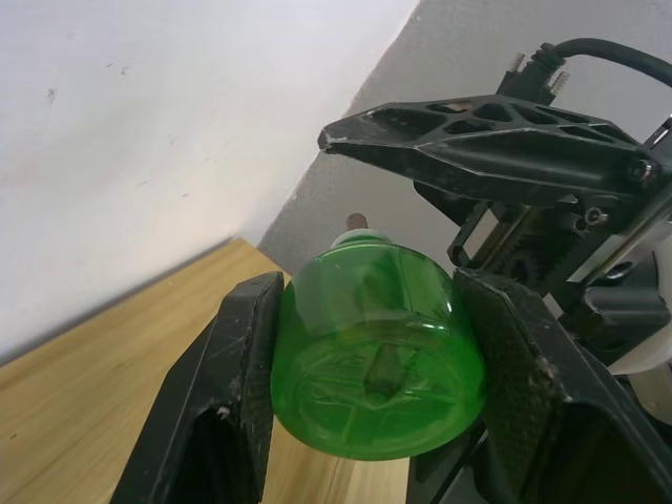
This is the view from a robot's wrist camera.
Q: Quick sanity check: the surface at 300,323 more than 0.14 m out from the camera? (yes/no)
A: No
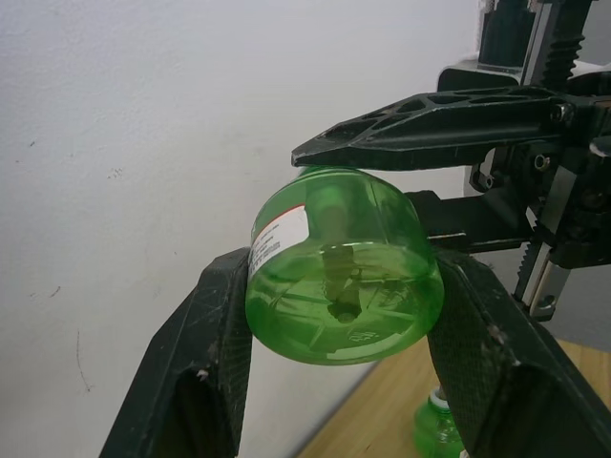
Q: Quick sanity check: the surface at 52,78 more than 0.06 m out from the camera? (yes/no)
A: Yes
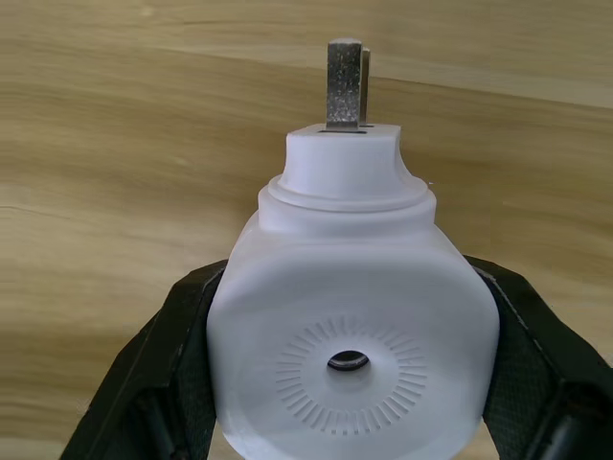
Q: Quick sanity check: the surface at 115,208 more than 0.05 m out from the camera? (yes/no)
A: Yes
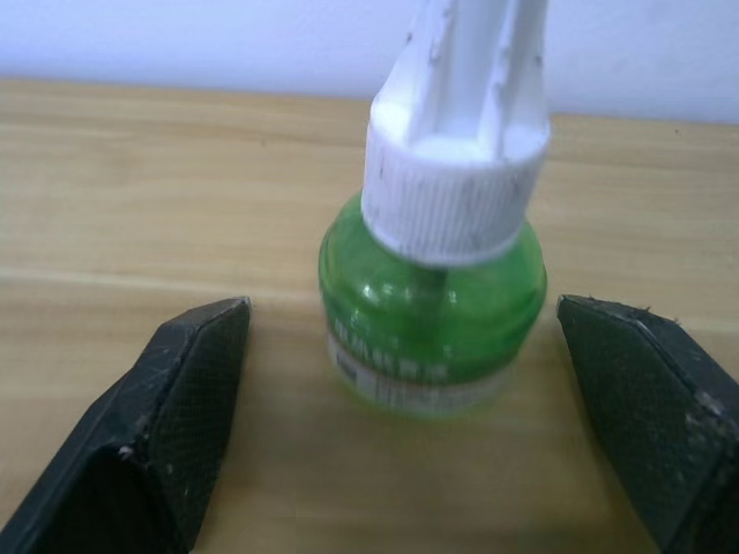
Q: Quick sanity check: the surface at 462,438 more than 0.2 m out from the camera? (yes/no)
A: No
